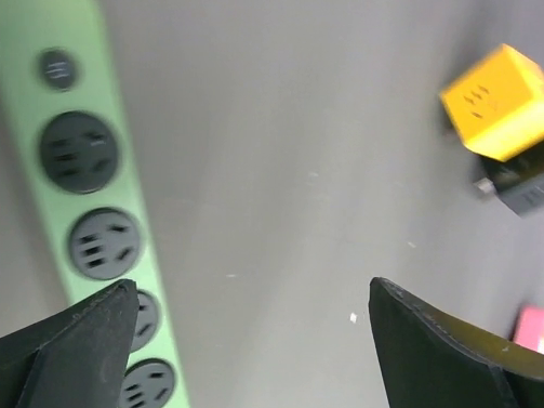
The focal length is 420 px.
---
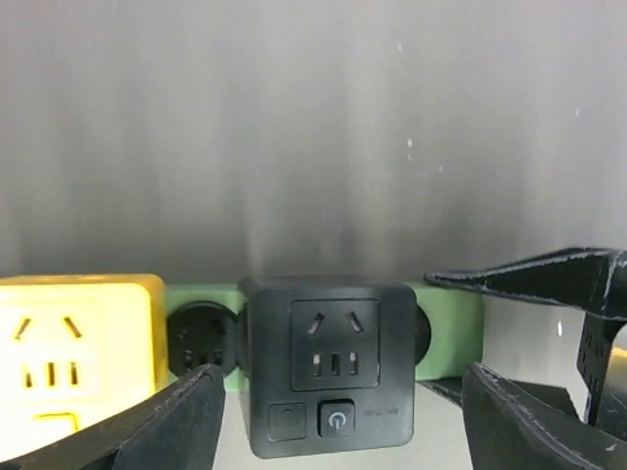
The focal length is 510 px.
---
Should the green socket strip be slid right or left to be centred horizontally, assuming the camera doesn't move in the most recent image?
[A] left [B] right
A

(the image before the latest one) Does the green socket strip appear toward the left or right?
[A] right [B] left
B

